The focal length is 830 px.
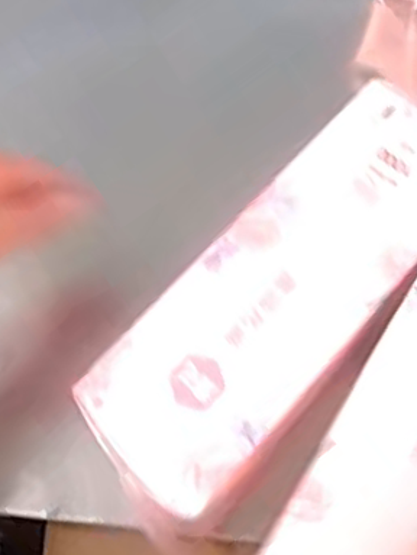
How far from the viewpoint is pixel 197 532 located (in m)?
0.526

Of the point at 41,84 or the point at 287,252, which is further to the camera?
the point at 41,84

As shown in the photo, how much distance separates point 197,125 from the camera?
905 mm

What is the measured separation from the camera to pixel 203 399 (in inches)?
16.63

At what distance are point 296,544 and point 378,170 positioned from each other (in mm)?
199

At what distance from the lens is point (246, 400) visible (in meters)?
0.419

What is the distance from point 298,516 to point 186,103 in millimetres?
588

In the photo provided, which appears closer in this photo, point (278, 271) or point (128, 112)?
point (278, 271)

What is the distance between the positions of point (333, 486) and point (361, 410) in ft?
0.126

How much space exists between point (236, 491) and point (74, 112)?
0.495 meters

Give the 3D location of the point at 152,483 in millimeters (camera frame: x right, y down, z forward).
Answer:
(-27, 97, 413)

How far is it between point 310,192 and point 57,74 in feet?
1.586

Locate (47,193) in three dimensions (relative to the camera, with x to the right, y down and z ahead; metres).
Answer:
(-0.086, -0.045, 0.438)

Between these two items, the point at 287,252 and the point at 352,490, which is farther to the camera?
the point at 287,252

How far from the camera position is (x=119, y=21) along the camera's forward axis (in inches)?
33.56

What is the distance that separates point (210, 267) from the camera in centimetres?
44.3

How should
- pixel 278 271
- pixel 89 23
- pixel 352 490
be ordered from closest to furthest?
pixel 352 490, pixel 278 271, pixel 89 23

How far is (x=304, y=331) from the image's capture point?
1.411 feet

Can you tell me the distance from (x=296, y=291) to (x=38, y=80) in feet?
1.702

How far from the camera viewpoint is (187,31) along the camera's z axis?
871mm

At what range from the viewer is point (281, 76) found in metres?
0.890

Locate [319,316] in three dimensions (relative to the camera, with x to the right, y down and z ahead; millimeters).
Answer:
(57, 20, 433)

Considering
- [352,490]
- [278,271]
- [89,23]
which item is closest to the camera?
[352,490]
